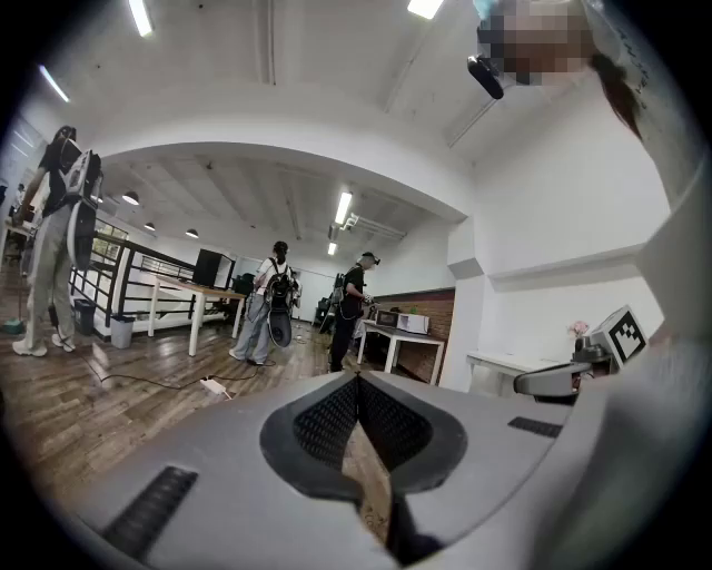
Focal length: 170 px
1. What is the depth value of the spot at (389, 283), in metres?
4.051 metres
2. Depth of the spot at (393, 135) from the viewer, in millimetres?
1513 millimetres
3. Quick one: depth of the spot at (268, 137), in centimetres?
118.1 centimetres
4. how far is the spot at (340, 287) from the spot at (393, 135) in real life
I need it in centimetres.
197.1 centimetres
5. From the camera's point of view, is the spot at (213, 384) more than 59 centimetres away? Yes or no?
yes
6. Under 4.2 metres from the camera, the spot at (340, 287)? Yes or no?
yes
